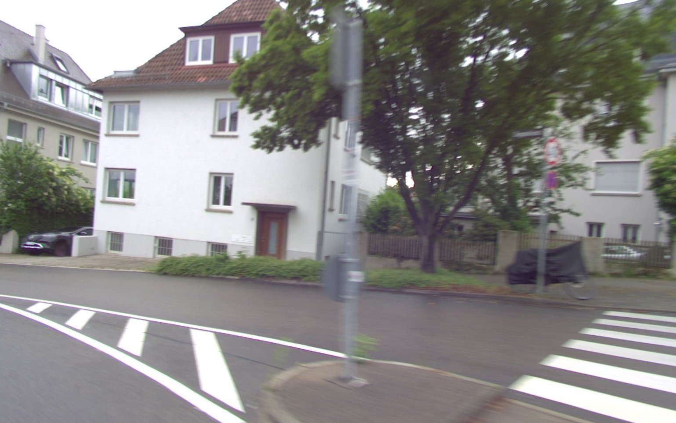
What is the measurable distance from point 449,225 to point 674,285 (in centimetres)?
680

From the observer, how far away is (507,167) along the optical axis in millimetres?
17049

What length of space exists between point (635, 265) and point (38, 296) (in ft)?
55.3

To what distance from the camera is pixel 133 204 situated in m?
19.4

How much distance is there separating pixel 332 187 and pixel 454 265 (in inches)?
228

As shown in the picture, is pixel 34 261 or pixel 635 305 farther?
pixel 34 261

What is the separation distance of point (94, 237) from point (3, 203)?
445 cm

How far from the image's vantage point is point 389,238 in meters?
18.7

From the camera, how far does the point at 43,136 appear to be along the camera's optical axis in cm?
2455

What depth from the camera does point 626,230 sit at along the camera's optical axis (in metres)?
20.7

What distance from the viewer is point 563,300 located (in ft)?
29.8

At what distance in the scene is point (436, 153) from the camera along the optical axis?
10.5 meters

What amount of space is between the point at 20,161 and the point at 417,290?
1936cm

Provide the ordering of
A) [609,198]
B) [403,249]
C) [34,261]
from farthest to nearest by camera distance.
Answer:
[609,198] → [34,261] → [403,249]

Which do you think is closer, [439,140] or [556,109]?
[439,140]

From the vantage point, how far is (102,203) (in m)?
19.6

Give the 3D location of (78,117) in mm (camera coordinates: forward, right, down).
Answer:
(27691, -16727, -5898)

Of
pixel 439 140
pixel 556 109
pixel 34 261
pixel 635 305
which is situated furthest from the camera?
pixel 34 261

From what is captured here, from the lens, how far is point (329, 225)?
1787 centimetres

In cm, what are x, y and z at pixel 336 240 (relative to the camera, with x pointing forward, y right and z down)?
(1892, -7, 122)

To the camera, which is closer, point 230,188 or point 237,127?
point 237,127

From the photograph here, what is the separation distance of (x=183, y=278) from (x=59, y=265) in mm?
6656

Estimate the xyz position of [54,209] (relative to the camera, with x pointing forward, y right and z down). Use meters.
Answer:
(21.02, -13.90, -0.11)
